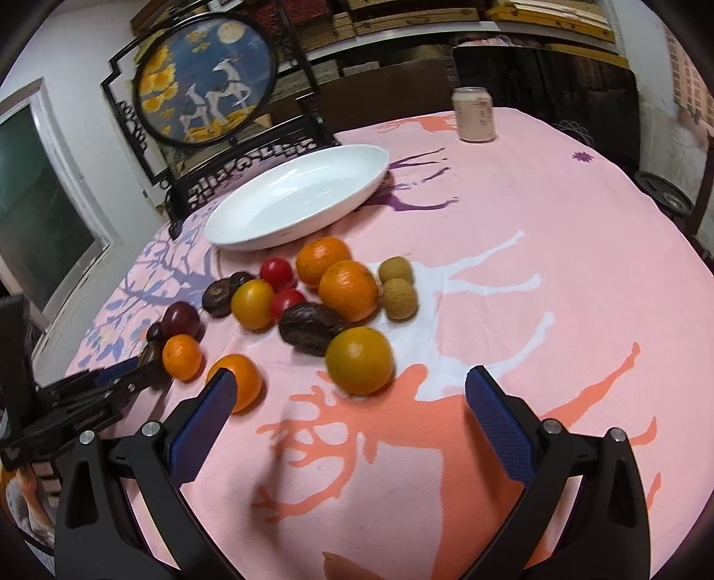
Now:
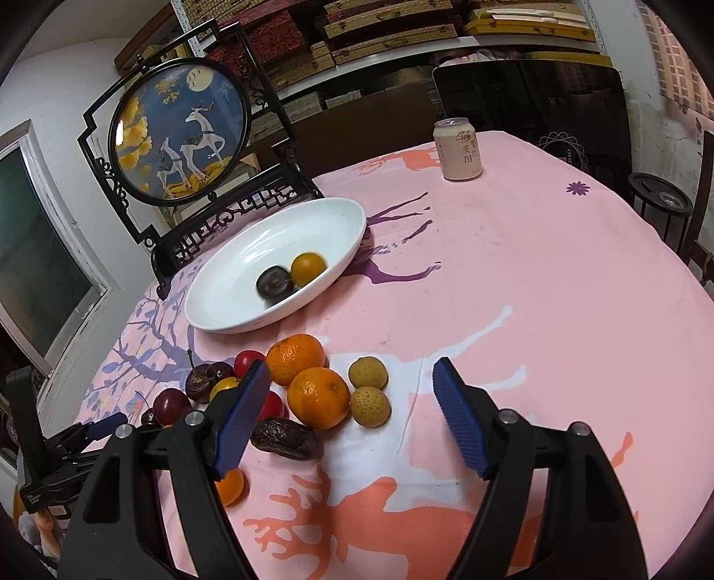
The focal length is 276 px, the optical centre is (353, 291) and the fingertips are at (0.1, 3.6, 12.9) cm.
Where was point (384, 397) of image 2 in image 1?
[413, 290]
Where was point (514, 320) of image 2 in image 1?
[526, 241]
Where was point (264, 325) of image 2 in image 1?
[288, 240]
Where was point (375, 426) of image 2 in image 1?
[404, 318]
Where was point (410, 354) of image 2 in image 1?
[434, 262]
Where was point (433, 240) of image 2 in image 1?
[451, 181]
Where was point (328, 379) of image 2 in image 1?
[361, 269]
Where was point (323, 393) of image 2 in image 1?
[357, 279]
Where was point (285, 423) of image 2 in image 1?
[319, 305]
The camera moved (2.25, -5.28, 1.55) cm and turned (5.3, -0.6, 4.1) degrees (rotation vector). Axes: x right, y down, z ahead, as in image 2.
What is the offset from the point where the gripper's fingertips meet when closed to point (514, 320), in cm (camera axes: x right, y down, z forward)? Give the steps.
Match in image 1: (526, 241)
Lens distortion: too large to triangulate
Depth by eye ≈ 17.1 cm
Right of the camera ≈ 11.5 cm
Down from the camera ≈ 2.1 cm
Offset = (right, down, depth) − fingertips = (11.5, 2.1, 17.1) − (0.1, 3.6, 12.9) = (11.4, -1.5, 4.2) cm
Between the fingers? no
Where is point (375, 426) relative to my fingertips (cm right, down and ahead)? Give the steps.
Match in image 1: (404, 318)
Lens distortion: too large to triangulate
Depth by eye ≈ 15.4 cm
Right of the camera ≈ 1.4 cm
Down from the camera ≈ 8.3 cm
Offset = (right, down, depth) − fingertips = (1.4, 8.3, 15.4) − (0.1, 3.6, 12.9) = (1.3, 4.7, 2.5) cm
Between the fingers? no
